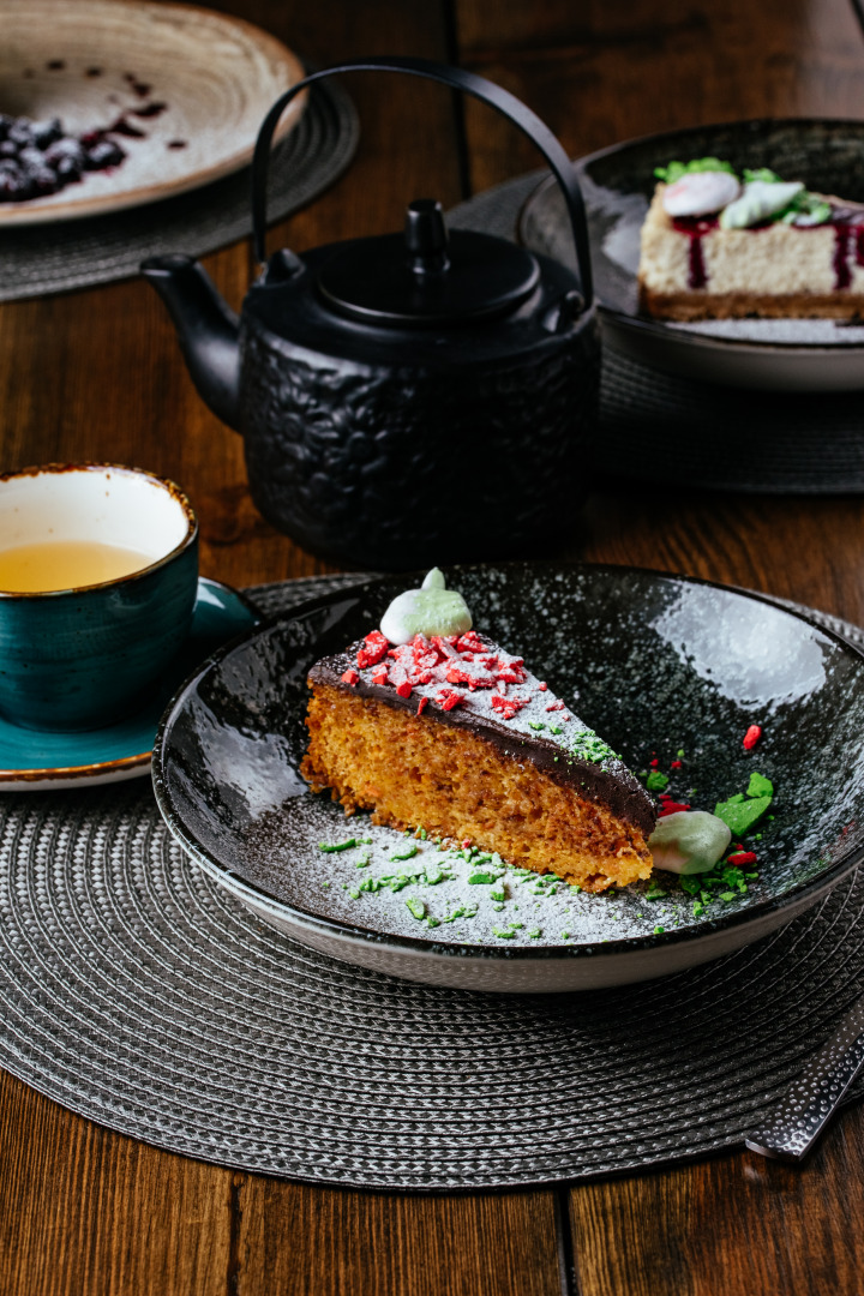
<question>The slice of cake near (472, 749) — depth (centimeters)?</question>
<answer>approx. 79.9 cm</answer>
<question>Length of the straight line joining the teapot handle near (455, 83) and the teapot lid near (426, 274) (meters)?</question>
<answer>approx. 0.083 m</answer>
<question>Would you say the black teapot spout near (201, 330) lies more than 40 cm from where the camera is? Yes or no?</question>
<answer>yes</answer>
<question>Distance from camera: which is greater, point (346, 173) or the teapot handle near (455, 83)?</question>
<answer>point (346, 173)</answer>
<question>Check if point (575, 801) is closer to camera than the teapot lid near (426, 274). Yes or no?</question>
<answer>yes</answer>
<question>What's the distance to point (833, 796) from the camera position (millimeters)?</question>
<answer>approx. 769 mm</answer>
